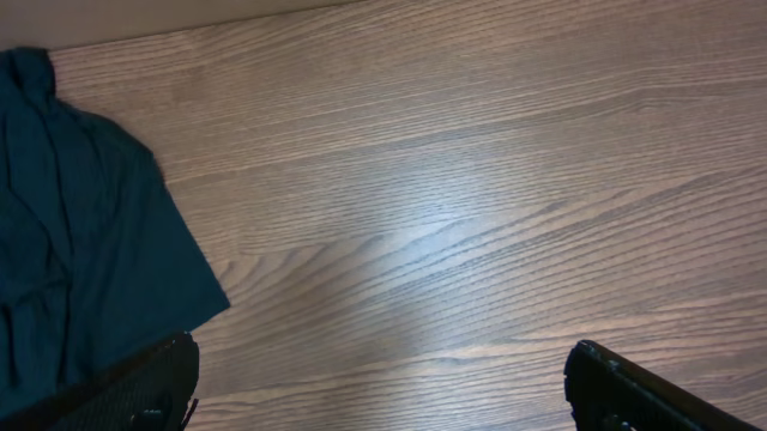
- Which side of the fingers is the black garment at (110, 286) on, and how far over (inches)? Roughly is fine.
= left by 10
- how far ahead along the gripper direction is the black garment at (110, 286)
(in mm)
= 228
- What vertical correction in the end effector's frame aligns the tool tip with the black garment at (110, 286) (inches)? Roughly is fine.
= down by 6
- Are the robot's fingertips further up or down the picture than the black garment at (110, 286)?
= down
